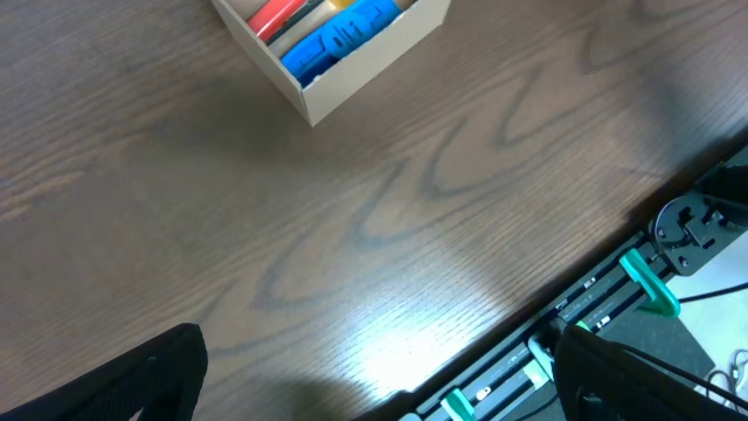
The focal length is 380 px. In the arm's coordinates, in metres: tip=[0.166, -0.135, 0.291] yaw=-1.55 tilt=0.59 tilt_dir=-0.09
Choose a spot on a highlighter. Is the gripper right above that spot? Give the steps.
Highlighter: at (357, 23)
Spot straight below the gripper: (354, 280)
Offset right in the image: about -0.003 m
Offset up in the image: about 0.263 m
Image right, in the arm's axes = (cos(yaw), sin(yaw)) = (cos(-1.55), sin(-1.55)) = (0.021, -1.000)
Image up, in the arm's axes = (-sin(yaw), cos(yaw)) = (1.000, 0.021)
Move = offset right * image right + offset up * image up = -0.003 * (0.021, -1.000) + 0.263 * (1.000, 0.021) = (0.263, 0.009) m
Target = tip + move = (0.166, -0.135) + (0.263, 0.009) = (0.429, -0.126) m
Distance to move = sqrt(0.263^2 + 0.009^2) = 0.263 m
Lined up (within 0.02 m)? 0.263 >= 0.02, so no
